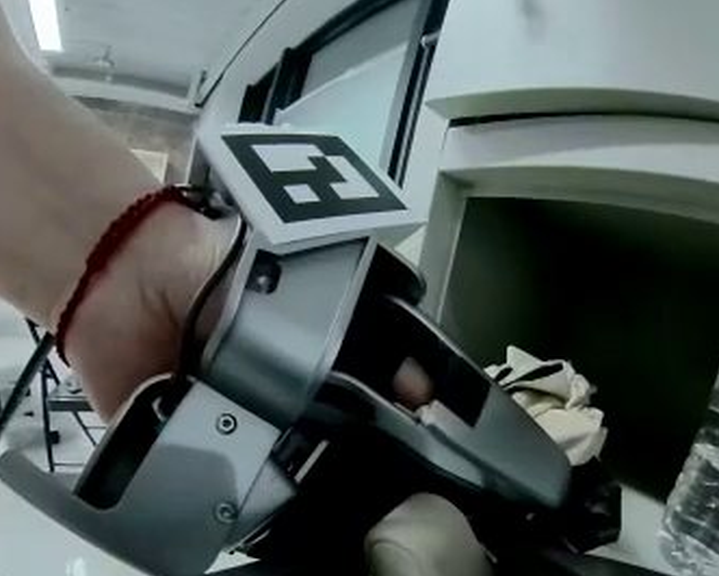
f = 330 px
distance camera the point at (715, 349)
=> 24 centimeters
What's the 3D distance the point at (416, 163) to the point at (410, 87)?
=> 137 centimeters
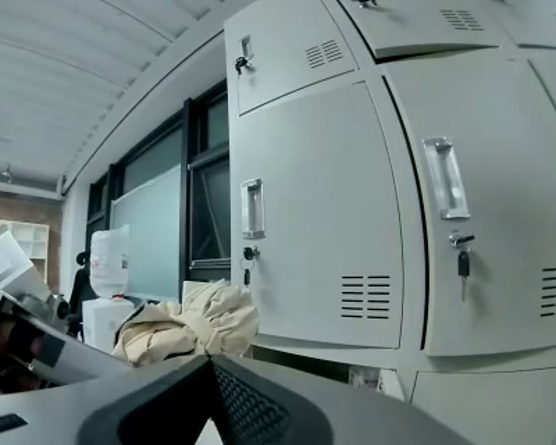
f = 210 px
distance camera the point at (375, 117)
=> 32 centimeters
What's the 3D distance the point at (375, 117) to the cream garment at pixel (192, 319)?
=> 37 centimeters
